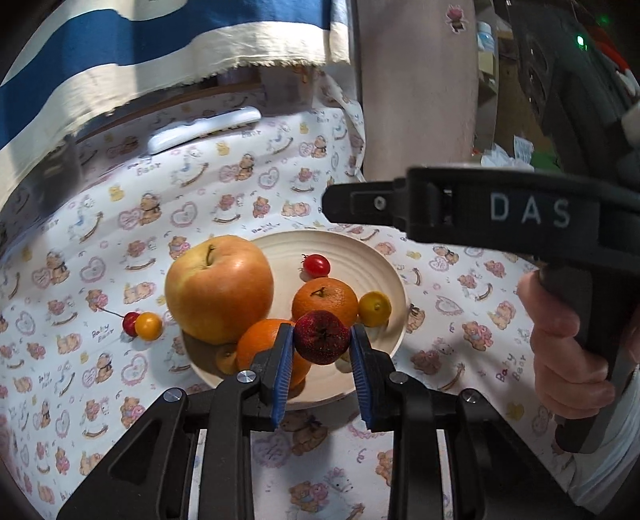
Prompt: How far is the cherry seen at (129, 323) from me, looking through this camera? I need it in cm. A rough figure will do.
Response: Around 19cm

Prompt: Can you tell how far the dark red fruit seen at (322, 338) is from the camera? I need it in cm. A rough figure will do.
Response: Around 11cm

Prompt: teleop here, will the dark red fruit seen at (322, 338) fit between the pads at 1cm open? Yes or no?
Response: No

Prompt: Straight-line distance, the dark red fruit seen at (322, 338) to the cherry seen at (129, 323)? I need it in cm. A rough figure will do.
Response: Around 21cm

